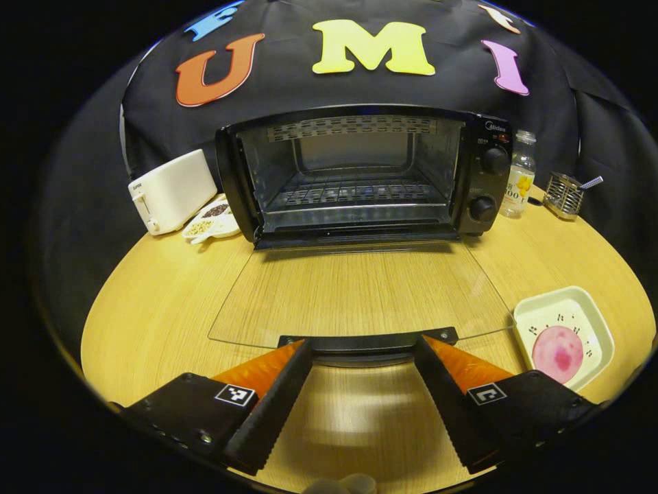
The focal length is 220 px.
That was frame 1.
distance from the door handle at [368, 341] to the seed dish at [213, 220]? Approximately 0.382 meters.
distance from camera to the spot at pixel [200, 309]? Approximately 0.234 meters.
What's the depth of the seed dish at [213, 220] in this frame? Approximately 0.390 meters.
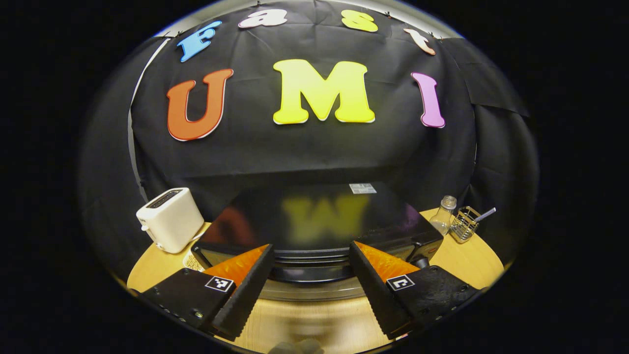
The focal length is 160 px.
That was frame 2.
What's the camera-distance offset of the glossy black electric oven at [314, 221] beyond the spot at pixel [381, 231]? Approximately 0.030 meters.
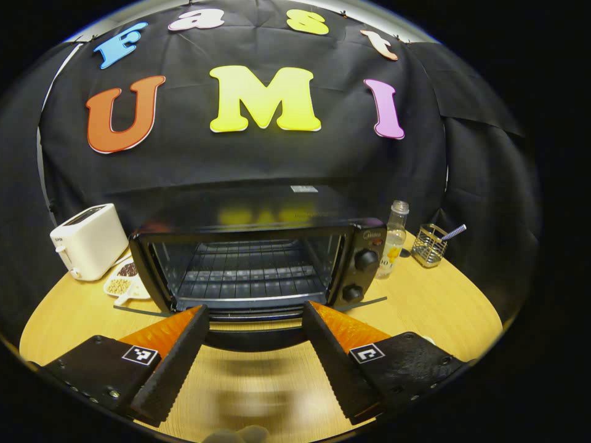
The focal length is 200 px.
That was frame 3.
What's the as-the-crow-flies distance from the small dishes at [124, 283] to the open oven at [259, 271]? Approximately 0.305 meters.
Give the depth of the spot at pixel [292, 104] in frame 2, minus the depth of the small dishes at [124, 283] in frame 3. 0.161 meters.
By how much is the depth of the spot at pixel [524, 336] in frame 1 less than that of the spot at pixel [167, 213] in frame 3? 0.113 meters.
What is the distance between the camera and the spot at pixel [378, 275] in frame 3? Approximately 0.381 meters.
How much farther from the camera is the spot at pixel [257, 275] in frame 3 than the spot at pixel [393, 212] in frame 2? 0.131 meters.
